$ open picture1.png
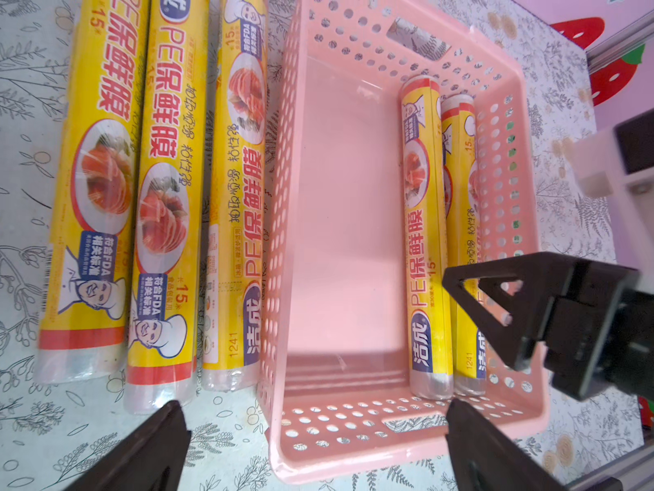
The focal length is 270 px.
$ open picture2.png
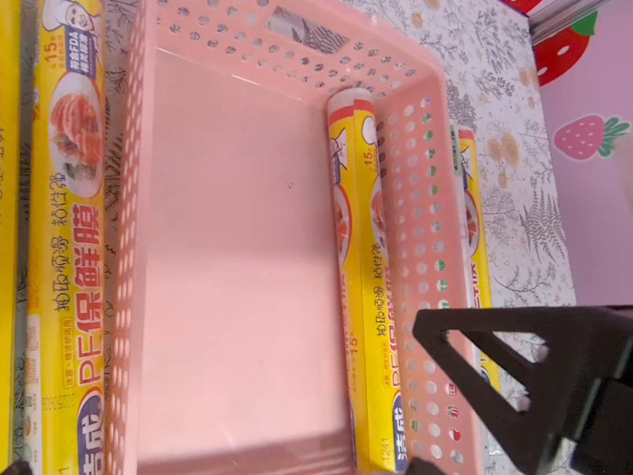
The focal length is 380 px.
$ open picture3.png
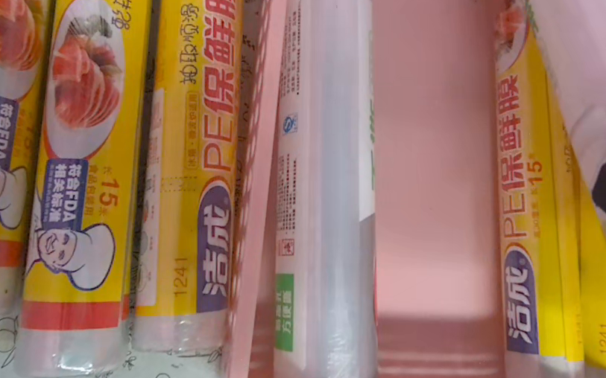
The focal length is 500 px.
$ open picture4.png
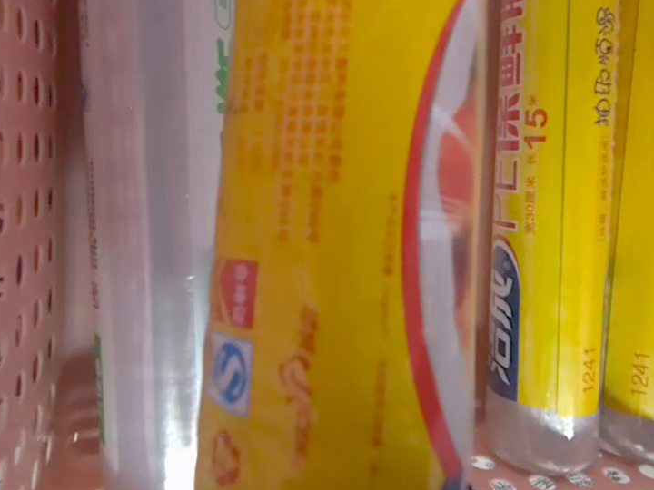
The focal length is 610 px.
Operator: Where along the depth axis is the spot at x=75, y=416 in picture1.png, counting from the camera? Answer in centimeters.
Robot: That's 16.8 centimetres.
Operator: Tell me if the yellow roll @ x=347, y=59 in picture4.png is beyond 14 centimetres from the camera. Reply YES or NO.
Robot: NO.
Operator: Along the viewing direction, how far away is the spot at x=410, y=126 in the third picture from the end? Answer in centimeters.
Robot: 36.3 centimetres or so.
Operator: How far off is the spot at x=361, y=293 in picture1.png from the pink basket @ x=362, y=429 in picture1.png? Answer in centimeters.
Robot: Around 11.1 centimetres.
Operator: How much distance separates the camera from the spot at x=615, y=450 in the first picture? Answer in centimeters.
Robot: 41.4 centimetres.
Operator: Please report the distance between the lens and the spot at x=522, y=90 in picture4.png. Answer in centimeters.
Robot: Around 20.4 centimetres.
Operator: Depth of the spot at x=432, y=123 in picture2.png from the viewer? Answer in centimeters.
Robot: About 35.2 centimetres.
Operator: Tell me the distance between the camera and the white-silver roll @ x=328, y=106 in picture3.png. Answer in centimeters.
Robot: 23.1 centimetres, roughly.
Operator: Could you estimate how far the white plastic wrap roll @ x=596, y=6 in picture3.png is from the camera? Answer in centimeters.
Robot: The depth is 20.5 centimetres.
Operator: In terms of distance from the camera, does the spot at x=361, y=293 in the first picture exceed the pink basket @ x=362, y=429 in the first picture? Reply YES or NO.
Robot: YES.
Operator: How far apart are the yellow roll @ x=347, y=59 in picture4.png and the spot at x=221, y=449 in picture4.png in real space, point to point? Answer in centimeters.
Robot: Around 5.3 centimetres, point to point.
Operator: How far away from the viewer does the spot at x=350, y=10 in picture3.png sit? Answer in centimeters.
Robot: The spot at x=350, y=10 in picture3.png sits about 23.7 centimetres away.
